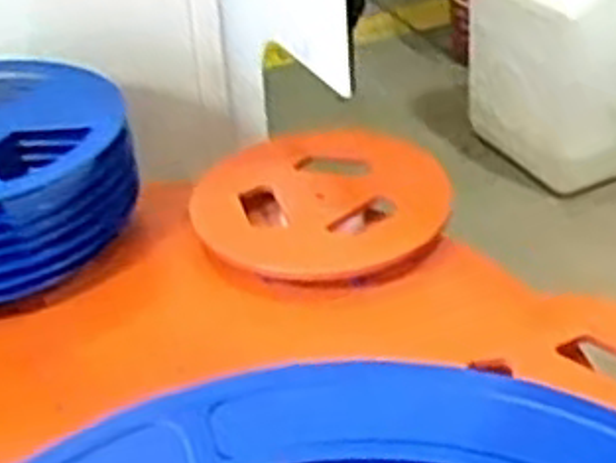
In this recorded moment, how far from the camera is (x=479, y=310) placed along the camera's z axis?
107.1 cm

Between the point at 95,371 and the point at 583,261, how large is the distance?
1.047 metres

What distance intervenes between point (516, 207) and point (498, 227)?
6.9cm

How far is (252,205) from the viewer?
1236 mm

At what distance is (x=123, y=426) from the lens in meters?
0.346

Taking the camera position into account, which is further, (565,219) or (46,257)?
(565,219)

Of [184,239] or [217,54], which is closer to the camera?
[184,239]

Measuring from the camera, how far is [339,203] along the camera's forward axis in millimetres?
1209

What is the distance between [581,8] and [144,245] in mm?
949

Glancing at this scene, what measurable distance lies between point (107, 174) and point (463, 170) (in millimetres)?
1015

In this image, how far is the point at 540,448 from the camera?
0.339 metres

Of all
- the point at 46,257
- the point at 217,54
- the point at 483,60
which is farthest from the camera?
the point at 483,60

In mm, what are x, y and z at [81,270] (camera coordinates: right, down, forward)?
(-222, 38, 1164)

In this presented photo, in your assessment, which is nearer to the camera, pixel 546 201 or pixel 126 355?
pixel 126 355

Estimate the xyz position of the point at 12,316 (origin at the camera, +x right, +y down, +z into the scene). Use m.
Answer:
(-0.282, 0.080, 1.136)

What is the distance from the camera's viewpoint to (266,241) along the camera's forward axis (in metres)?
1.152

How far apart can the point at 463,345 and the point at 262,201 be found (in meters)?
0.300

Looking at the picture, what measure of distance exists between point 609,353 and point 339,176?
36.9 centimetres

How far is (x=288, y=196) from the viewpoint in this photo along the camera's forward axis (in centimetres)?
122.1

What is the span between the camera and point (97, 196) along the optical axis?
1145 millimetres

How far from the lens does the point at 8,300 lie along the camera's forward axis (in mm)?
1135

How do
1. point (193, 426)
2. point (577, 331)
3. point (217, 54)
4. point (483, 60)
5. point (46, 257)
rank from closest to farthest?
point (193, 426) → point (577, 331) → point (46, 257) → point (217, 54) → point (483, 60)

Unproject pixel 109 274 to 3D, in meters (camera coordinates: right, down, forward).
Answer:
(-0.198, 0.043, 1.179)
